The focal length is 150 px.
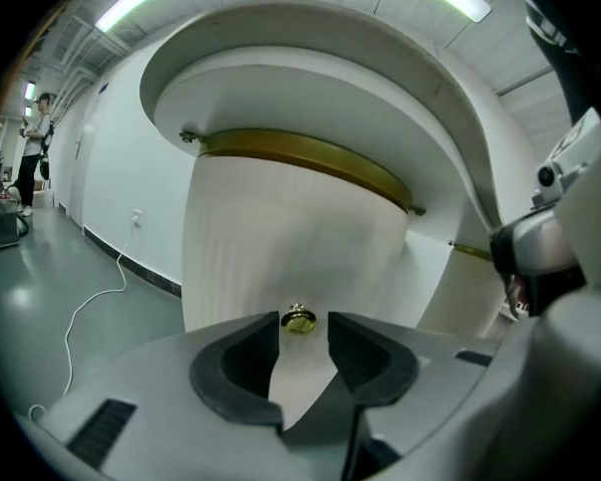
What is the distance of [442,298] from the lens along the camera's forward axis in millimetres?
419

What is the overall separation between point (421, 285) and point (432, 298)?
0.088 meters

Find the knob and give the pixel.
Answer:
[299, 321]

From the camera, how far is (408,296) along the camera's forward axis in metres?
0.499

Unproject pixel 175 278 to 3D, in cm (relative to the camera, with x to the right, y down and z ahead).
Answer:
(-77.6, 23.6, 77.7)

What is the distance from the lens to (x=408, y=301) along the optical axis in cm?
50.1

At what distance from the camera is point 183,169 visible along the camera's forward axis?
0.638m

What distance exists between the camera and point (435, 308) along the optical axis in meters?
0.437

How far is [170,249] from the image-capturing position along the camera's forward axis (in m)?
0.747

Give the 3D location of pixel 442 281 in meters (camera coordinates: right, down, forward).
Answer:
(0.552, 0.162, 0.444)

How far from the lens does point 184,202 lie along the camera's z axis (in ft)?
2.271

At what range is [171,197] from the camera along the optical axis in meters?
0.689

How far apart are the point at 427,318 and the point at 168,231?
1.365 meters
